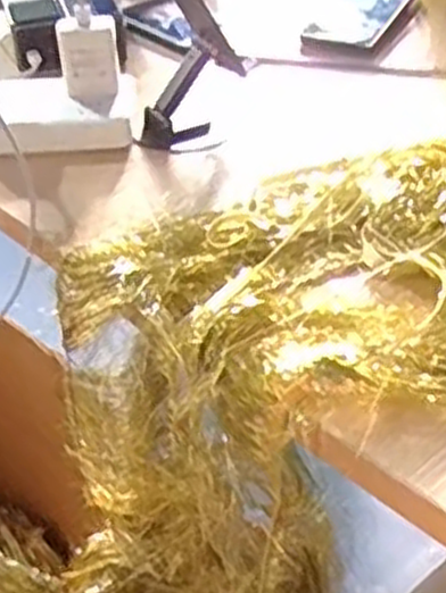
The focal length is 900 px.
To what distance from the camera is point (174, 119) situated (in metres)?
0.755

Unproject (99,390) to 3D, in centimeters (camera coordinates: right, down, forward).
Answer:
(-9.2, 7.0, 66.7)

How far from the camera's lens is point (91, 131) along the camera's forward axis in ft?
2.394

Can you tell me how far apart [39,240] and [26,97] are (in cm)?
18.2

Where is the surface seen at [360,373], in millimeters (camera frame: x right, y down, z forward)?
(75, 43, 497)

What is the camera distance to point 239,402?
20.85 inches

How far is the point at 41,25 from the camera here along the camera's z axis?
0.876m

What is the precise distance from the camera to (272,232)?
63.3cm

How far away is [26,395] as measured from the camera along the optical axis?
45.52 inches

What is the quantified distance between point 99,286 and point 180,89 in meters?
0.227

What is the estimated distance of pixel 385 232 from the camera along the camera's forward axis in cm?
60.7

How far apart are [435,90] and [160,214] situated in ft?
1.007

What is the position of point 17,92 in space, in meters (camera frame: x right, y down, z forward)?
(-0.177, -0.175, 0.777)

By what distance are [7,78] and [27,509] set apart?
0.631 metres

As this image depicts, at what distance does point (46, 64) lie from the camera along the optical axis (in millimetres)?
844

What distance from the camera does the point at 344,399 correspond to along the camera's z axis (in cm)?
49.4
